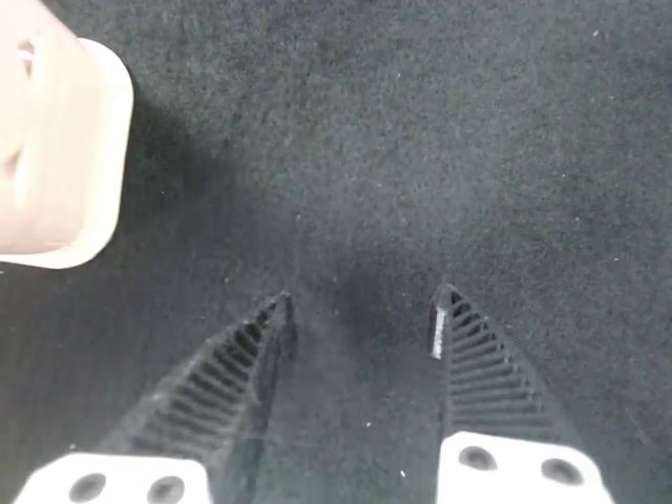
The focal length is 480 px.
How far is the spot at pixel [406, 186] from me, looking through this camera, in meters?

0.163 m

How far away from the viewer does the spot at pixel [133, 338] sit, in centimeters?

16.3 cm

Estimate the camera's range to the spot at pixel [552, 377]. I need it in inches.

6.3 in

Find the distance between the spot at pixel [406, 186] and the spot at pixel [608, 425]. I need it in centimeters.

10.4 cm

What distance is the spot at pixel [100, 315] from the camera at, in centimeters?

16.3 cm

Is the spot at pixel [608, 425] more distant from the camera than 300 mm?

no

